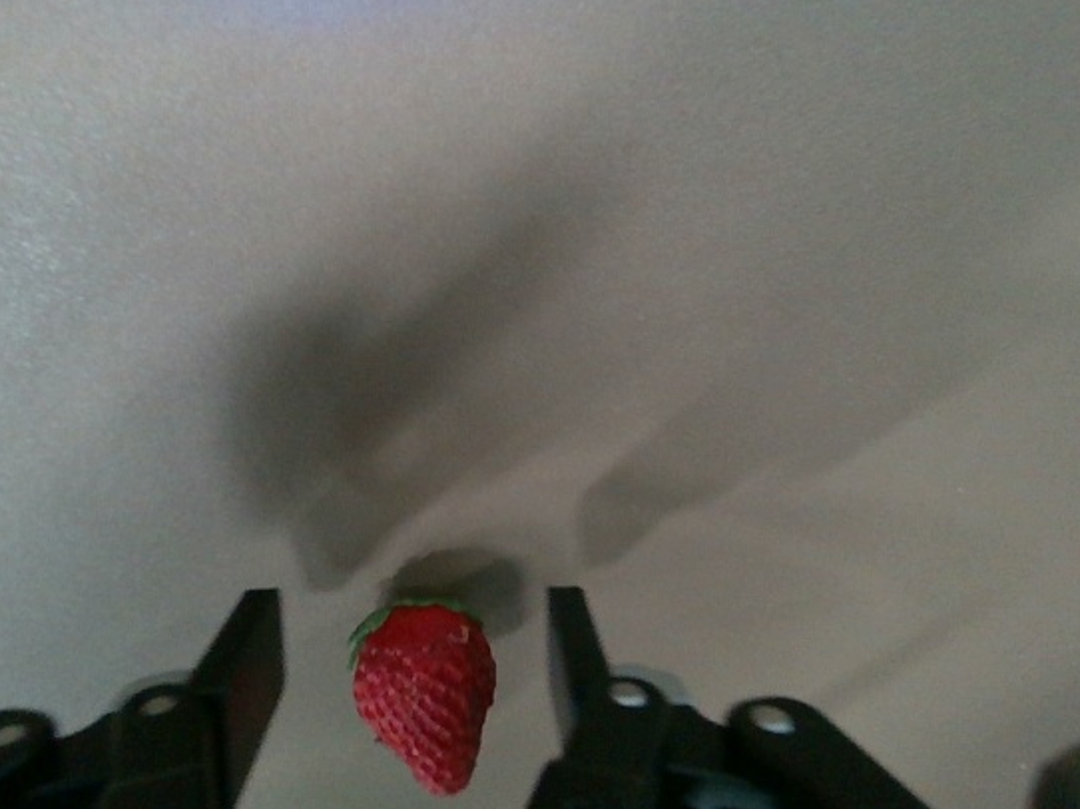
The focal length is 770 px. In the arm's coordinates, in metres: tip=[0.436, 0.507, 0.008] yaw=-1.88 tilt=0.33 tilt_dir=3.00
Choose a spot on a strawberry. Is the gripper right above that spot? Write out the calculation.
Strawberry: at (423, 662)
Going straight down, the gripper lands at: (414, 618)
Offset right in the picture ≈ 0.001 m
Offset up in the picture ≈ -0.004 m
Picture right, in the arm's axes = (cos(yaw), sin(yaw)) = (cos(-1.88), sin(-1.88)) = (-0.304, -0.953)
Picture up, in the arm's axes = (-sin(yaw), cos(yaw)) = (0.953, -0.304)
Move = offset right × picture right + offset up × picture up = 0.001 × (-0.304, -0.953) + (-0.004) × (0.953, -0.304) = (-0.004, 0.000) m
Goal = tip + move = (0.436, 0.507) + (-0.004, 0.000) = (0.432, 0.507) m
Distance to move = √((-0.004)² + 0.000²) = 0.004 m
Lined up (within 0.02 m)? 0.004 < 0.02, so yes
